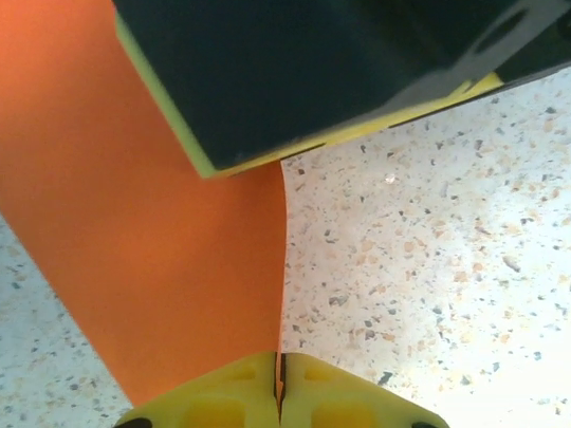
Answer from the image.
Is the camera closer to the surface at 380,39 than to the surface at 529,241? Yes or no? yes
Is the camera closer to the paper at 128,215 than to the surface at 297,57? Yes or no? no
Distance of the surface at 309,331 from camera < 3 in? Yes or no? no
